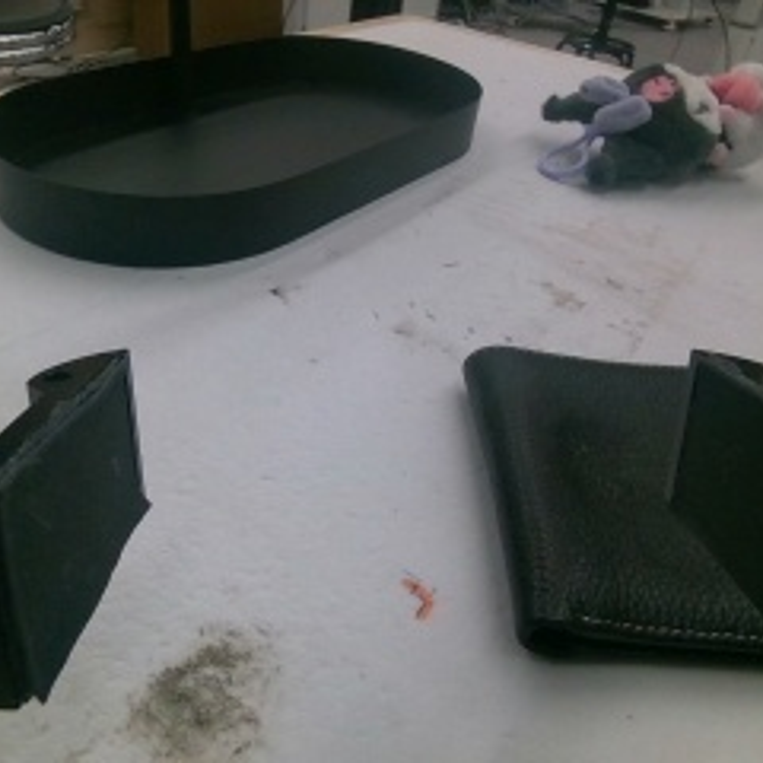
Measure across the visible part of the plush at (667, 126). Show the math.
Actual size ~ 6.4 cm
Edges: (667, 65), (667, 182)
Apparent size = 182 - 65 = 117 px
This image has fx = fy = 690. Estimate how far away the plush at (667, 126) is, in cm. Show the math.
Distance = focal length * actual size / apparent size = 690 * 6.4 / 117 = 37.7 cm
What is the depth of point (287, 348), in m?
0.238
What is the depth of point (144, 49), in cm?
264.4
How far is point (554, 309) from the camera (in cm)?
27.7
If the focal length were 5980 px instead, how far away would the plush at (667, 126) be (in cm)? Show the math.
Distance = focal length * actual size / apparent size = 5980 * 6.4 / 117 = 327.1 cm
